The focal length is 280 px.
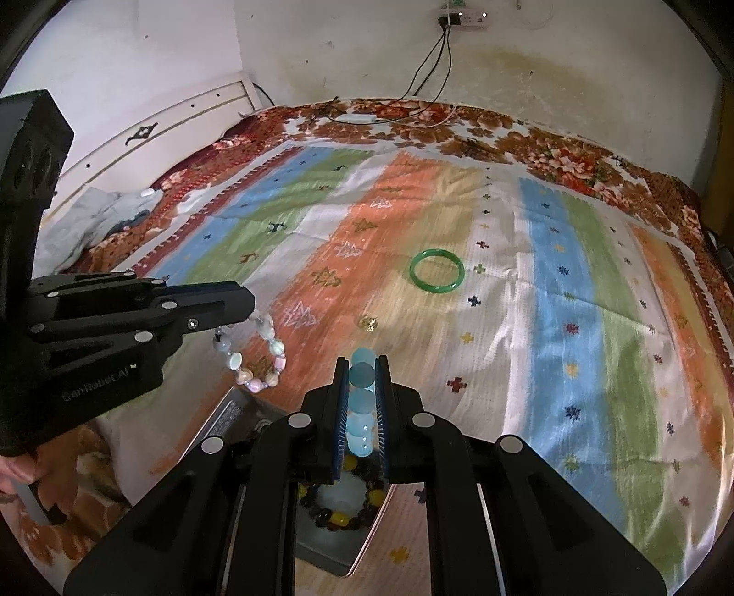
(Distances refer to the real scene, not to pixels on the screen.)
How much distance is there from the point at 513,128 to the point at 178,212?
102.2cm

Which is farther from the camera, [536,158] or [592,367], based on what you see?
[536,158]

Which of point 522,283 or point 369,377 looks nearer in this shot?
point 369,377

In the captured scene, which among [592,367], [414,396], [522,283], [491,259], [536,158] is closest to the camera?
[414,396]

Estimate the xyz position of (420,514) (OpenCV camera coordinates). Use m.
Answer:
(0.044, 0.172, 0.175)

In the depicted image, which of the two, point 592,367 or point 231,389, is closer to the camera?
point 231,389

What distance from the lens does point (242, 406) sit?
0.207m

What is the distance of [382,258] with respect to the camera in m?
0.394

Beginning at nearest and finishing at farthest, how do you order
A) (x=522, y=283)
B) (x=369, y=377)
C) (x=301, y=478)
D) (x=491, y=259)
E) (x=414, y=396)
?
(x=301, y=478)
(x=414, y=396)
(x=369, y=377)
(x=522, y=283)
(x=491, y=259)

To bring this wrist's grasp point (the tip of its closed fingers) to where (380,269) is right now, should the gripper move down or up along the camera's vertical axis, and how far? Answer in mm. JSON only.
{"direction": "up", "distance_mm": 78}

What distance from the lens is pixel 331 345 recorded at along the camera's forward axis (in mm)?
301

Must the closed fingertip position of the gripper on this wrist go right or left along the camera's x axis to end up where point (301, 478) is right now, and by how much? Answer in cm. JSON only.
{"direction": "left", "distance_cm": 1.9}

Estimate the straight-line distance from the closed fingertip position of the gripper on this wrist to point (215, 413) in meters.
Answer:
0.137

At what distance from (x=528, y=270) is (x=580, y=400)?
0.199 metres

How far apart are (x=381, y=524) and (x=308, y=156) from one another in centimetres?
78.5

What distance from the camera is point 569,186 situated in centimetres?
56.3

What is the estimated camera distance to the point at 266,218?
481 millimetres

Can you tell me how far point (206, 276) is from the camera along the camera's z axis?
0.385 metres

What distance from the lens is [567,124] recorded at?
671 millimetres

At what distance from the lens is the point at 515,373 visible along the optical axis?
263 millimetres

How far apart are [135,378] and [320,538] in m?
0.196

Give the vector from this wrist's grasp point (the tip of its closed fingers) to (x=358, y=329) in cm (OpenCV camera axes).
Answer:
(-0.9, -0.4, 18.5)

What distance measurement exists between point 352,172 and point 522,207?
37.6 centimetres

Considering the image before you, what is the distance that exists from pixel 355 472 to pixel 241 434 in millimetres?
105

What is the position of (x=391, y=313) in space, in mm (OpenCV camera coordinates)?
(30, 15, 328)

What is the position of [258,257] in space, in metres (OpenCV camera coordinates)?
(-0.163, -0.065, 0.406)

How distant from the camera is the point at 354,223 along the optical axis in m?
0.455
